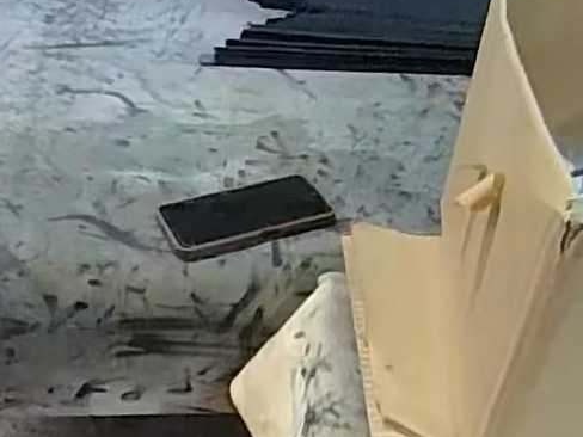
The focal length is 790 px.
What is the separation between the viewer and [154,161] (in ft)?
2.778

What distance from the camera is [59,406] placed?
0.801 metres

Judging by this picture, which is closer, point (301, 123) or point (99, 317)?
point (99, 317)

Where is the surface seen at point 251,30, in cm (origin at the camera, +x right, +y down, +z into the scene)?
(-5.6, -26.2, 109.8)

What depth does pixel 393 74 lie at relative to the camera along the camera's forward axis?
105.3 cm

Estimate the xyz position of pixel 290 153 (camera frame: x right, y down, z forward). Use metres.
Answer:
(-0.001, -0.073, 0.883)

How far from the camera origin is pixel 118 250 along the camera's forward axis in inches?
28.61

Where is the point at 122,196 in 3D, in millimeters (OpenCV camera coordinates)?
(-172, -22, 792)

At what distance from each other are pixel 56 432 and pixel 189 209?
2.813ft

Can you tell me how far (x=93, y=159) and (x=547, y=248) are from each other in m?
0.555

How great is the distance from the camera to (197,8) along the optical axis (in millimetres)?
1193

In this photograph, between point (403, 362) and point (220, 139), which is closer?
point (403, 362)

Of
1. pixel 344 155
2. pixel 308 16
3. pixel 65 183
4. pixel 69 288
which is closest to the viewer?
pixel 69 288

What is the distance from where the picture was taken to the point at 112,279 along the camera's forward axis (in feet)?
2.322

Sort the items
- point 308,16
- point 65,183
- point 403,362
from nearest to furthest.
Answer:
point 403,362
point 65,183
point 308,16

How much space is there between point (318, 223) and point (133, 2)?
0.607 meters

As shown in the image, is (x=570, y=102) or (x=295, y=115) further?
(x=295, y=115)

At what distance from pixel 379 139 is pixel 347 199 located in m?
0.132

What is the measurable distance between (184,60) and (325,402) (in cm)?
58.6

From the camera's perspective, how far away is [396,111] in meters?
0.979

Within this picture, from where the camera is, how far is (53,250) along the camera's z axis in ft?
2.350

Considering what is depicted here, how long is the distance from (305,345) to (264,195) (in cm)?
19.3

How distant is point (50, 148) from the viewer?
2.792 ft
